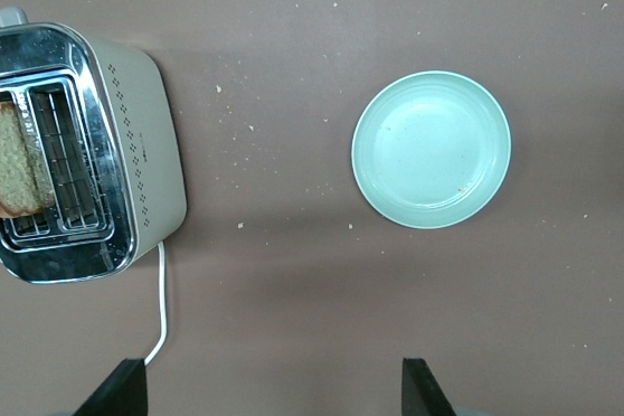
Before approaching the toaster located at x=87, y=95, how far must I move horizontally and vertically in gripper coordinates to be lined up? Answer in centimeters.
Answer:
18.8 centimetres left, 14.1 centimetres up
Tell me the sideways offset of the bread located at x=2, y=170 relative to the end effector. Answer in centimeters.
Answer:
25.9 centimetres left
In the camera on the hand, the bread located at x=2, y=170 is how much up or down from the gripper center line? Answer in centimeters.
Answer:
7.2 centimetres up
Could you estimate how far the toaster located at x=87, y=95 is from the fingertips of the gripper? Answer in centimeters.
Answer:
~33.9 centimetres
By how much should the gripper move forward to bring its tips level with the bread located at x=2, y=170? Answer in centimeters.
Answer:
~22.7 centimetres
